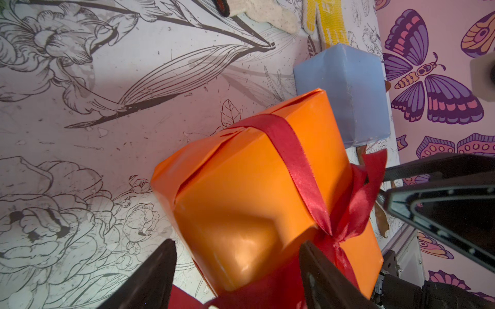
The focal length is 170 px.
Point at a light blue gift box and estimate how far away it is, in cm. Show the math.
Pixel: (345, 93)
Edge pixels: (333, 46), (352, 146)
Span in the image = √((352 − 333)² + (146 − 46)²) = 102 px
Physical span ≈ 13.0 cm
Depth = focal length × physical span / span in the image = 170 × 13.0 / 102 = 21.7 cm
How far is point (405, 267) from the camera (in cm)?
46.3
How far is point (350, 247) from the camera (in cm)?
13.4
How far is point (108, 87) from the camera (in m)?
0.158
